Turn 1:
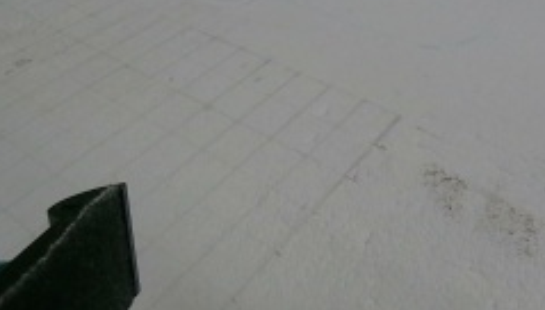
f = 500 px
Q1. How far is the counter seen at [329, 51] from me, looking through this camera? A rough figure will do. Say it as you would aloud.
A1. Twenty-seven centimetres.

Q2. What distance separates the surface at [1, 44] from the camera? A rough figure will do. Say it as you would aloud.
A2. Twenty-nine centimetres.

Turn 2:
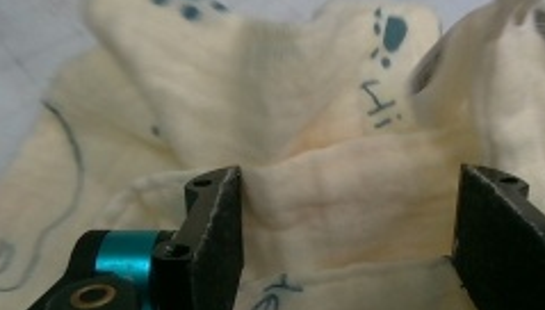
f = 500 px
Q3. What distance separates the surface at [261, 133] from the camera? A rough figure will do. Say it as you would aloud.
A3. Sixteen centimetres.

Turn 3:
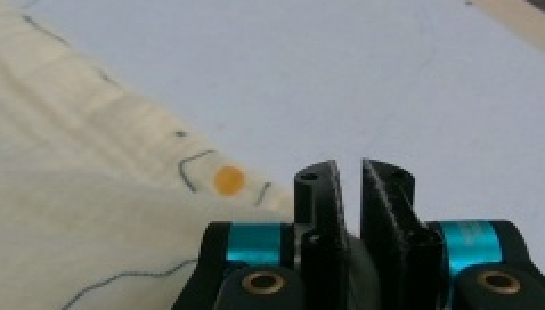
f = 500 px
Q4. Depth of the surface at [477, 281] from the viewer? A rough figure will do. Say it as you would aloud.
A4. Seven centimetres.

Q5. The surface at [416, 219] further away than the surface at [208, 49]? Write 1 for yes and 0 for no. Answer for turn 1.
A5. 0

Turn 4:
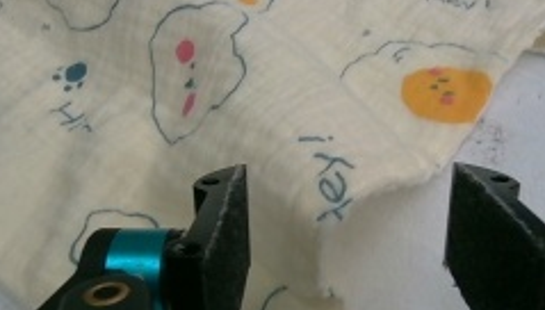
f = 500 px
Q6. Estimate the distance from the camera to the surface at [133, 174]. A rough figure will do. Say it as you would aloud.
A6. Eighteen centimetres.

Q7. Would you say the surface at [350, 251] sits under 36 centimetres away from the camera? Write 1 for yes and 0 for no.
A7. 1

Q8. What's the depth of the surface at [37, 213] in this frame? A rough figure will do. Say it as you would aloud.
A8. Seventeen centimetres.

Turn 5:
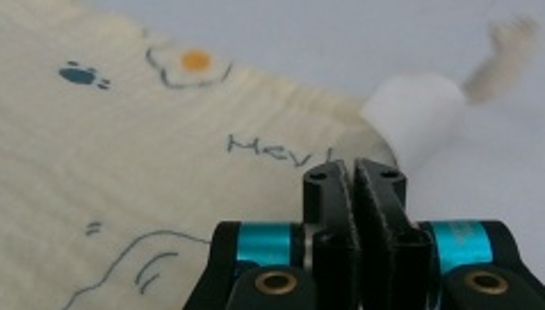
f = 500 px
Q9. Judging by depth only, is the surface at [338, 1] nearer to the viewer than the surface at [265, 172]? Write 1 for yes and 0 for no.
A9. 0

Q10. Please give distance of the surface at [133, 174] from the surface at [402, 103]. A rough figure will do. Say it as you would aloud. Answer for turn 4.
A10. Eleven centimetres.

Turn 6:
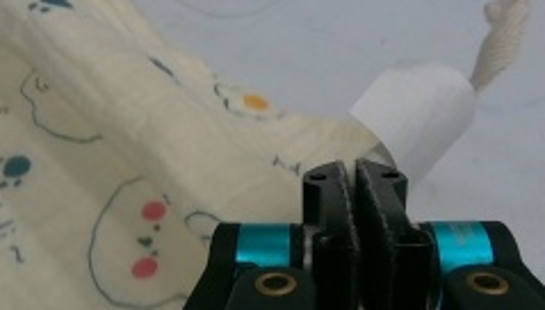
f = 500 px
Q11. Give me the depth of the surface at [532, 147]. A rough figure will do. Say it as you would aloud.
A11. Eighteen centimetres.

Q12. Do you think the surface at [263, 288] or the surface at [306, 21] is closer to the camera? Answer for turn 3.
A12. The surface at [263, 288].

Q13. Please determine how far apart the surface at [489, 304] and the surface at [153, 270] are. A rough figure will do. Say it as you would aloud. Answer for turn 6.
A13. Twelve centimetres.

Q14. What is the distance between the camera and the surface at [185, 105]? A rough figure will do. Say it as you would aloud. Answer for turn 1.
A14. Twenty-four centimetres.

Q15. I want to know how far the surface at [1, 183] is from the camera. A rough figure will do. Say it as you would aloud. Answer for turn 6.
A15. Nineteen centimetres.

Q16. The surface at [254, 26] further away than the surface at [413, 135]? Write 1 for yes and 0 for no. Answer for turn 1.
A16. 1

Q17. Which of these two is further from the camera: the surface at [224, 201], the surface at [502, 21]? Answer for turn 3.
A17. The surface at [502, 21].

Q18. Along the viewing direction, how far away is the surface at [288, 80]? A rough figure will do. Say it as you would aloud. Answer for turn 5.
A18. Seventeen centimetres.

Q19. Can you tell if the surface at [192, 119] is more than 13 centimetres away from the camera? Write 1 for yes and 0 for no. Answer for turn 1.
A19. 1

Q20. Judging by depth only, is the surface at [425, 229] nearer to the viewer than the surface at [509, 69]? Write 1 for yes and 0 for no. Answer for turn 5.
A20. 1

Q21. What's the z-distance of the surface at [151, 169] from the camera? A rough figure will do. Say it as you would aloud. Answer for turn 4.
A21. Eighteen centimetres.

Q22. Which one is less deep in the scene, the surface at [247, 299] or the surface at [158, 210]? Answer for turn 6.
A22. The surface at [247, 299].

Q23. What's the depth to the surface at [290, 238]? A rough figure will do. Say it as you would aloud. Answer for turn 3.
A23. Eight centimetres.

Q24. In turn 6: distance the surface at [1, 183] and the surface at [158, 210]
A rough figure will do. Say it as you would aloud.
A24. Seven centimetres.

